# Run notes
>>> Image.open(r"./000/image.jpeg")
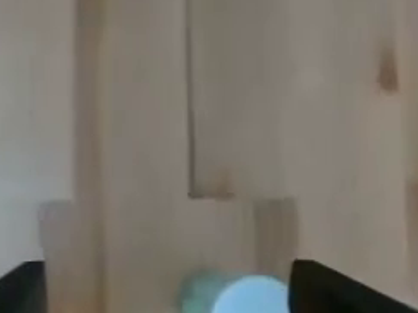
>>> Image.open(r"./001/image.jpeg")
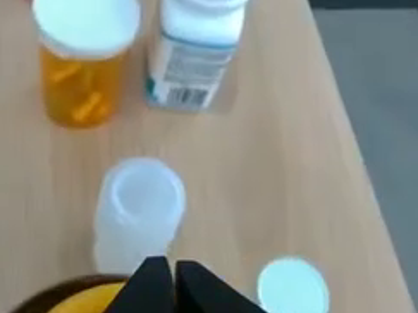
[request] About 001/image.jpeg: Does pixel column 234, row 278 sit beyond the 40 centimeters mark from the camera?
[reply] No.
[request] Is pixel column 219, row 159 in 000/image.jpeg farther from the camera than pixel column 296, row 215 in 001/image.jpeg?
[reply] No.
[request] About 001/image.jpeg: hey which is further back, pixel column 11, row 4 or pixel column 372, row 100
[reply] Pixel column 372, row 100.
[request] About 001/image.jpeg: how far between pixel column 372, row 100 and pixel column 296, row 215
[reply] 143.0 centimeters.
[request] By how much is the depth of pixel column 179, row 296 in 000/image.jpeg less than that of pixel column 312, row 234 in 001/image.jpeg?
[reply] 7.6 centimeters.
